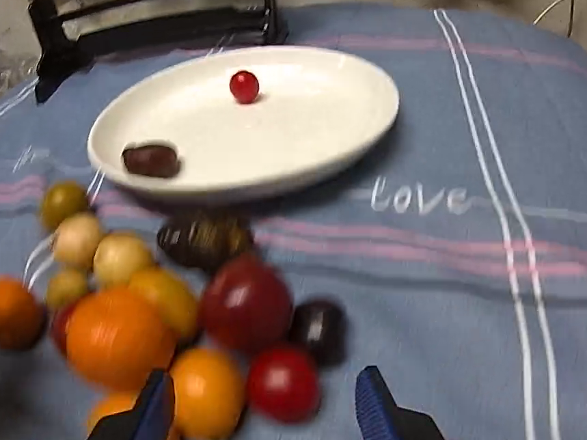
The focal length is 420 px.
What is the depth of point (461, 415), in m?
0.16
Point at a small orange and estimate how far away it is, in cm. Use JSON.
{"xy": [207, 391], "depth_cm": 16.1}
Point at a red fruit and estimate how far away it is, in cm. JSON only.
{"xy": [283, 381], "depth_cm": 16.5}
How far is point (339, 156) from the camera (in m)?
0.24
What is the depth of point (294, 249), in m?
0.24
